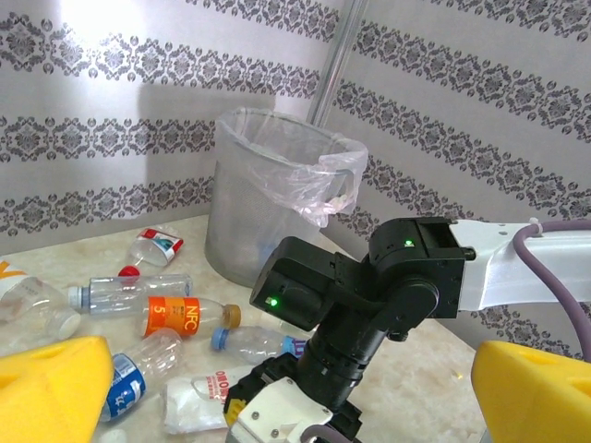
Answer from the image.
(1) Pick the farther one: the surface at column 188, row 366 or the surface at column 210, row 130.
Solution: The surface at column 210, row 130
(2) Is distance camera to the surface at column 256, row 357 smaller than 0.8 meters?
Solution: Yes
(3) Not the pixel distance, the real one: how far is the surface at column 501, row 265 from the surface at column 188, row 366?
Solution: Approximately 0.441 meters
